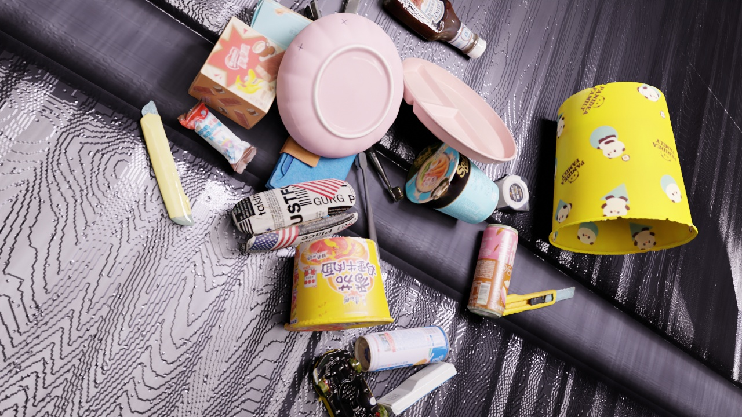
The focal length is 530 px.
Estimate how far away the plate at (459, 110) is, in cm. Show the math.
Edge pixels: (403, 61), (511, 160)
Actual span parallel to the image plane: about 23.0 cm
Span in pixels = sqrt((511 - 403)^2 + (160 - 61)^2) = 147 px
Depth = focal length * actual span / span in pixels = 530 * 23.0 / 147 = 82.9 cm
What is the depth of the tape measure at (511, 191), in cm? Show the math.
Edge pixels: (511, 174), (511, 211)
Actual span parallel to the image plane: about 6.4 cm
Span in pixels = 211 - 174 = 37 px
Depth = focal length * actual span / span in pixels = 530 * 6.4 / 37 = 91.7 cm
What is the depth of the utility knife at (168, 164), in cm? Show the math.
Edge pixels: (145, 104), (186, 225)
Actual span parallel to the image plane: about 16.0 cm
Span in pixels = sqrt((186 - 145)^2 + (225 - 104)^2) = 128 px
Depth = focal length * actual span / span in pixels = 530 * 16.0 / 128 = 66.2 cm
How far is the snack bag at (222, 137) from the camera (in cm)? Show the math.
Edge pixels: (189, 110), (249, 162)
Actual span parallel to the image plane: about 10.4 cm
Span in pixels = sqrt((249 - 189)^2 + (162 - 110)^2) = 79 px
Depth = focal length * actual span / span in pixels = 530 * 10.4 / 79 = 69.8 cm
